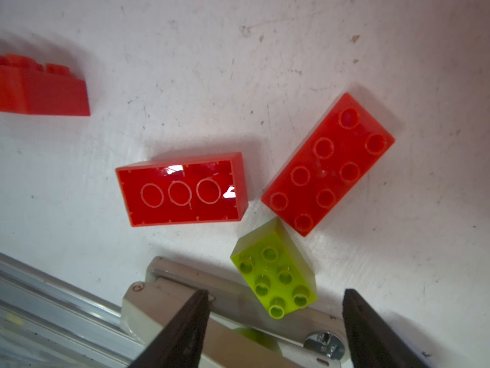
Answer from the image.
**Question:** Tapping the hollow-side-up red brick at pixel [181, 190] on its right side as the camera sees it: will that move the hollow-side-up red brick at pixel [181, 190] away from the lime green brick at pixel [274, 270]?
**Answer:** yes

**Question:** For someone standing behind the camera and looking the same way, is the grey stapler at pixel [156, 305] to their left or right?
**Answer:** left

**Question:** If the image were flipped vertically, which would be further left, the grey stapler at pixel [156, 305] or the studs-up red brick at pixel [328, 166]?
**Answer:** the grey stapler

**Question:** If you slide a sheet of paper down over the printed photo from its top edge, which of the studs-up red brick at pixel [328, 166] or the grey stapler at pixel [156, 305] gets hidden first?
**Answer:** the studs-up red brick

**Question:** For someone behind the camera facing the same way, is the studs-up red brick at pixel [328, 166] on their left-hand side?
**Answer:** no

